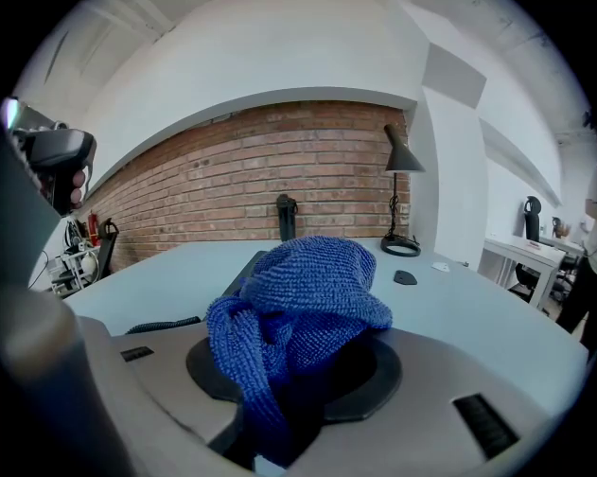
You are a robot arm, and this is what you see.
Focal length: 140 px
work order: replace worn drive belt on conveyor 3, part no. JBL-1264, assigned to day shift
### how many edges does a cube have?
12

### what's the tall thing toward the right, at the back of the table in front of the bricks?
a black desk lamp

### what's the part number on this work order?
JBL-1264

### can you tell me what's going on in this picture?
a wide-angle view from a gripper shows a crumpled blue cloth at its jaws, over a pale table in a white room with a brick wall.

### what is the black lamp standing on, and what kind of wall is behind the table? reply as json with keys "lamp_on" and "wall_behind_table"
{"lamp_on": "table", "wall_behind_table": "brick wall"}

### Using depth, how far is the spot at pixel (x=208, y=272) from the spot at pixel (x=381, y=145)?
approximately 89.3cm

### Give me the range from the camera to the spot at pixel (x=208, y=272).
approximately 37.9cm

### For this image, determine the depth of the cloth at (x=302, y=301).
approximately 6.1cm

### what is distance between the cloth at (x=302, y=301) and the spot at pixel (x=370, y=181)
approximately 71.8cm

